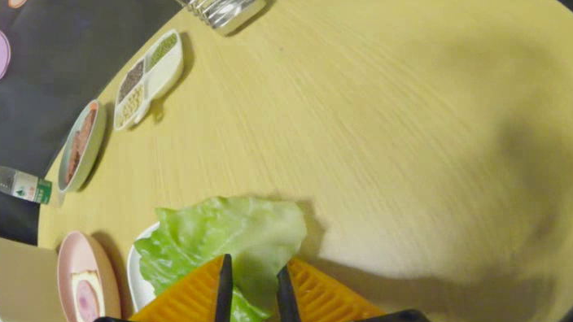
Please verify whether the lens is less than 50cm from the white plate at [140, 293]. Yep.
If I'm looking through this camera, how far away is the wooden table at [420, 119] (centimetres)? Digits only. 15.3
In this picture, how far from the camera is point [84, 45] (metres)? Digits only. 0.492
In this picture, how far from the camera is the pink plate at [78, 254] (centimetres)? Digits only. 29.0
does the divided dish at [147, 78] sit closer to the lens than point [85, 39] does Yep.
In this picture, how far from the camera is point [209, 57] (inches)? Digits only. 12.0
